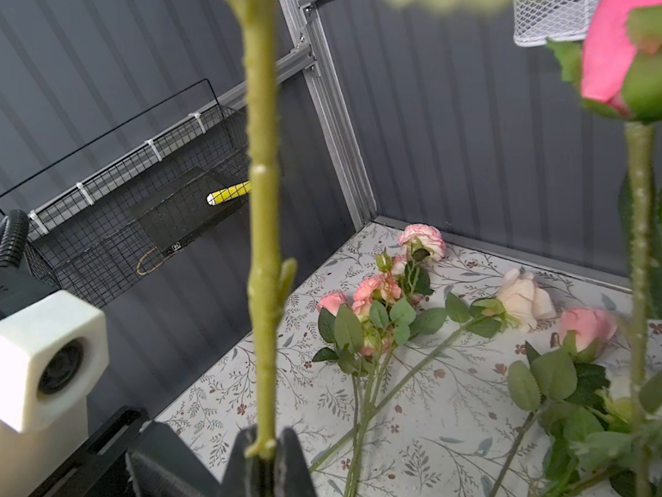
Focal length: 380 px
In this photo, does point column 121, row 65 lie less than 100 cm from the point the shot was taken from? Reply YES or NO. YES
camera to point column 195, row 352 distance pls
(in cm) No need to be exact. Around 74 cm
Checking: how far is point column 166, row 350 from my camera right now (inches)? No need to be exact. Around 28 in
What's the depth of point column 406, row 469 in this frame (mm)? Around 489 mm
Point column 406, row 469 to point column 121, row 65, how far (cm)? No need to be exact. Around 65 cm
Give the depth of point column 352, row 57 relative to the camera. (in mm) Around 720 mm
